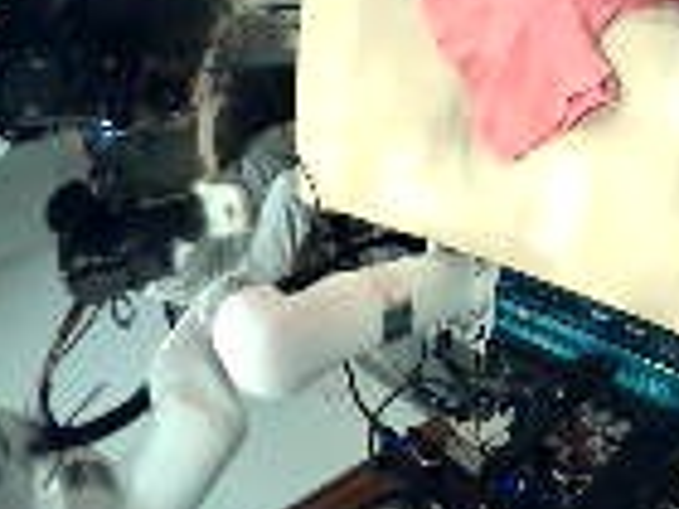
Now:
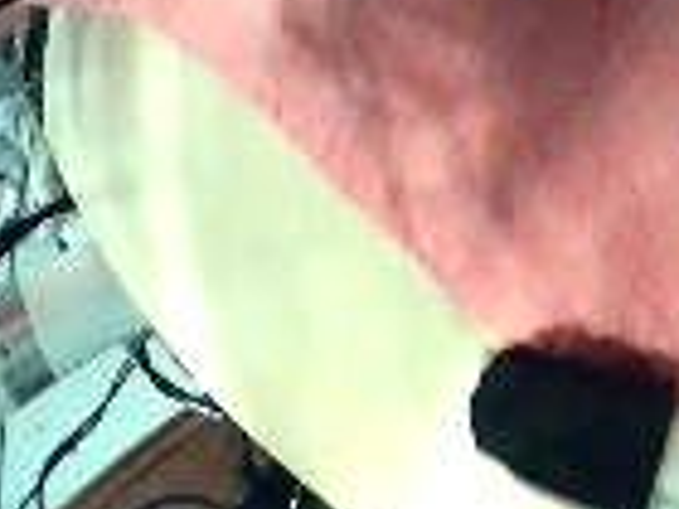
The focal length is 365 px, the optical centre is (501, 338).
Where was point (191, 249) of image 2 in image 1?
[624, 204]
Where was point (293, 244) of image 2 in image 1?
out of view
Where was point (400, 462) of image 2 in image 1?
out of view
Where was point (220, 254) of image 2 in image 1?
[648, 200]
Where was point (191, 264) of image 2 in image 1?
[620, 211]
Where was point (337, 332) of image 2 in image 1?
out of view
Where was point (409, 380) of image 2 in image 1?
out of view
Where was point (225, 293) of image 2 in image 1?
[645, 216]
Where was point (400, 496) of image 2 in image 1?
out of view
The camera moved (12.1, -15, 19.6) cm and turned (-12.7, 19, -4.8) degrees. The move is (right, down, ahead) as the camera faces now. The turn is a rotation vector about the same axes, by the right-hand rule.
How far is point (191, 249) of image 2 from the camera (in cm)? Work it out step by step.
In image 1: (624, 204)
Lens distortion: too large to triangulate
Depth: about 9.3 cm
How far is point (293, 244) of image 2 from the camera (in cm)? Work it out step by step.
In image 1: out of view, so can't triangulate
Depth: about 6.9 cm
